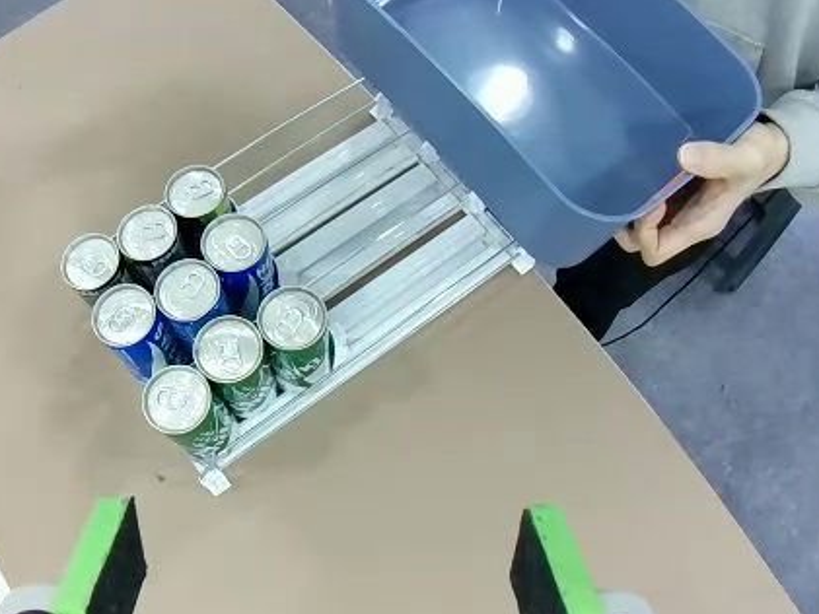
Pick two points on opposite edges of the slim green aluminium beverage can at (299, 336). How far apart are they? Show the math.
Real span ≈ 4.4 cm
Edge pixels: (268, 342), (327, 331)
Span in the image = √((327 − 268)² + (342 − 331)²) = 60 px
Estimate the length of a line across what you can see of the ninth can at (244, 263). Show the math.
Real span ≈ 4.2 cm
Edge pixels: (220, 276), (269, 251)
Span in the image = √((269 − 220)² + (276 − 251)²) = 55 px
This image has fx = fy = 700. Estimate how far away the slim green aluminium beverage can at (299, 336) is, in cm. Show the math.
Distance from the camera = focal length × real span ÷ span in the image = 700 × 4.4 ÷ 60 = 51.3 cm
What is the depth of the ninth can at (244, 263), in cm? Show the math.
Distance from the camera = focal length × real span ÷ span in the image = 700 × 4.2 ÷ 55 = 53.5 cm
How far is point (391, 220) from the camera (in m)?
0.692
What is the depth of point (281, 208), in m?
0.703
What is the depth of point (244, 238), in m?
0.543
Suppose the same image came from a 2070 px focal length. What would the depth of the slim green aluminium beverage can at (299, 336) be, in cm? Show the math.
Distance from the camera = focal length × real span ÷ span in the image = 2070 × 4.4 ÷ 60 = 151.8 cm
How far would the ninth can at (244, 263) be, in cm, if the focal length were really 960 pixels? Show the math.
Distance from the camera = focal length × real span ÷ span in the image = 960 × 4.2 ÷ 55 = 73.3 cm
